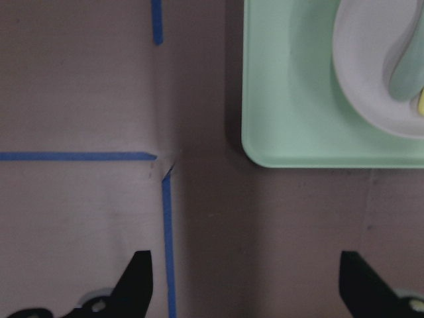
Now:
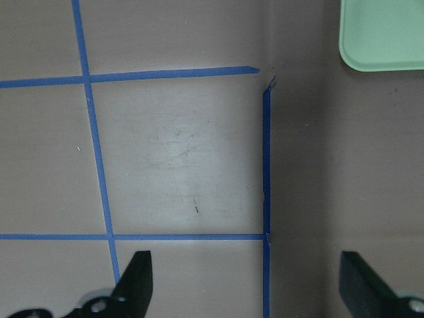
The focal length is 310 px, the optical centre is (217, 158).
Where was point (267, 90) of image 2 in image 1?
[167, 178]
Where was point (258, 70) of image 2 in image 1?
[155, 157]
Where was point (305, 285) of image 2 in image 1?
out of view
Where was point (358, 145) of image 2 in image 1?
[266, 237]
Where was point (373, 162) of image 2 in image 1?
[281, 255]
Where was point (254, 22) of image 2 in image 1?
[150, 106]
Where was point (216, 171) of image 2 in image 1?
[111, 261]
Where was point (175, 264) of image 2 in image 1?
out of view
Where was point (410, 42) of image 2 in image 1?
[317, 137]
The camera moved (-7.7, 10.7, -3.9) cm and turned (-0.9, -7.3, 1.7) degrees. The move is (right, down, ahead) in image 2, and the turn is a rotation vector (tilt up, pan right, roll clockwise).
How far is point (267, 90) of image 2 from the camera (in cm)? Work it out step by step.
Match in image 1: (167, 178)
Lens distortion: small
Without the rotation = (167, 178) rotated by (0.9, 7.3, -1.7) degrees = (207, 174)
Shift in y = 174 - 90 = 84 px
Pixels from centre = 174 - 158 = 16 px
Depth = (focal length * move down - pixels from centre * move ahead) / shift = (310 * 10.7 - 16 * (-3.9)) / 84 = (3317 - (-62.4)) / 84 = 3379.4 / 84 = 40.2 cm
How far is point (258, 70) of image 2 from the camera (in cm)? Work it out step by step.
Match in image 1: (155, 157)
Lens distortion: small
Without the rotation = (155, 157) rotated by (0.9, 7.3, -1.7) degrees = (195, 153)
Shift in y = 153 - 70 = 83 px
Pixels from centre = 153 - 158 = -5 px
Depth = (focal length * move down - pixels from centre * move ahead) / shift = (310 * 10.7 - (-5) * (-3.9)) / 83 = (3317 - 19.5) / 83 = 3297.5 / 83 = 39.7 cm
